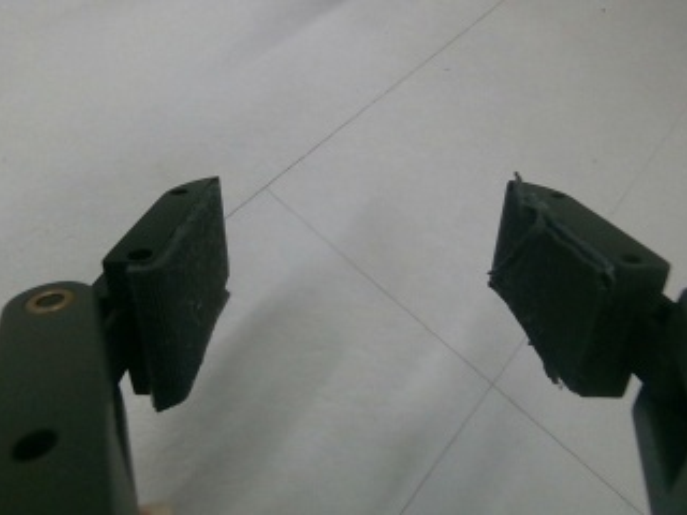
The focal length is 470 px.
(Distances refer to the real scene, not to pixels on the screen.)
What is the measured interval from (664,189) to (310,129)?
132mm

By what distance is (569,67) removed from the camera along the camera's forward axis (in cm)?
19.7

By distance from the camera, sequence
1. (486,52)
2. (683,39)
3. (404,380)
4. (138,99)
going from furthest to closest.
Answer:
(683,39) > (486,52) > (138,99) > (404,380)

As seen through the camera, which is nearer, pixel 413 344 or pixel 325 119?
pixel 413 344

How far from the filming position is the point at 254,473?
0.112m

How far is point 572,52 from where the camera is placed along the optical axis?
0.662ft

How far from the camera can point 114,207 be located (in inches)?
5.47

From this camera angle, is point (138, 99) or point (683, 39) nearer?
point (138, 99)

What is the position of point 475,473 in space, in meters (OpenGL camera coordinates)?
(0.034, -0.055, -0.120)

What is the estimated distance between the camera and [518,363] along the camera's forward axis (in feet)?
0.443

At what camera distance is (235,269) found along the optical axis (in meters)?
0.136

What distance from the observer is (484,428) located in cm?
12.5

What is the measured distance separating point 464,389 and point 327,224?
0.063 metres

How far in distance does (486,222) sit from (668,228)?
2.66 inches

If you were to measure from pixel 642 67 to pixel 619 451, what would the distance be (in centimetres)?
16.5

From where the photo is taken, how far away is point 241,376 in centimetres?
12.2

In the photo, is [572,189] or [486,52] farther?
[486,52]

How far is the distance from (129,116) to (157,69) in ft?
0.078

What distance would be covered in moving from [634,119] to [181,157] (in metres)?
0.175

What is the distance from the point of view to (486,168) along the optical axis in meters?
0.166

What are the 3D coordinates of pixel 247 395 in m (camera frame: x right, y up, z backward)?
(-0.025, -0.036, -0.120)

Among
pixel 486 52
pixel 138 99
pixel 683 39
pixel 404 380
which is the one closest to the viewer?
pixel 404 380

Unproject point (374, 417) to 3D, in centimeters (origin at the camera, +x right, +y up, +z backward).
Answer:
(0.8, -4.2, -12.2)
